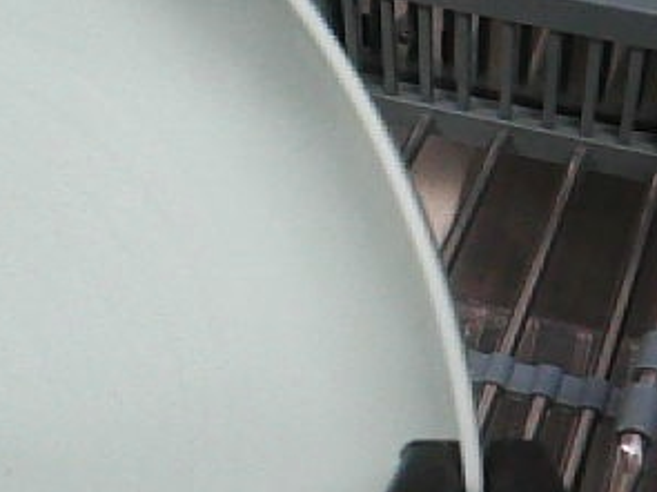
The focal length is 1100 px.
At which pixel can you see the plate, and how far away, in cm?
(59, 303), 15.4 cm

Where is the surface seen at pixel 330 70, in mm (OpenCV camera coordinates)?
(0, -20, 126)

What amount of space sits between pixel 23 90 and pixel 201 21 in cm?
2.9

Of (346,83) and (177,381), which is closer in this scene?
(346,83)

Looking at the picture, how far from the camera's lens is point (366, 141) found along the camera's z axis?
4.94 inches

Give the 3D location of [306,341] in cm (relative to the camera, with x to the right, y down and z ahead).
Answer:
(-0.3, 1.2, 13.9)

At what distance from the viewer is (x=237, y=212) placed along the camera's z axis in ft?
0.467

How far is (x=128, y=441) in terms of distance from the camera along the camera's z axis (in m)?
0.150

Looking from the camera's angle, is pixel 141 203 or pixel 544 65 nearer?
pixel 141 203

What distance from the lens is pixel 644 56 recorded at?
15.75 inches

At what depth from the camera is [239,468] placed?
14.3 cm

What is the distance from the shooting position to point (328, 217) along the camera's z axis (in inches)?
5.38

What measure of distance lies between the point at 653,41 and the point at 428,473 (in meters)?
0.322

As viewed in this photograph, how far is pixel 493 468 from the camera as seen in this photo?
4.16 inches

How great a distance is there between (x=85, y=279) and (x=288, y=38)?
4.4 centimetres

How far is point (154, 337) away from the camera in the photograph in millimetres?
148

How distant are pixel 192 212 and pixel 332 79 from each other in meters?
0.029

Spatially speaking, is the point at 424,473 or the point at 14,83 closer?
the point at 424,473
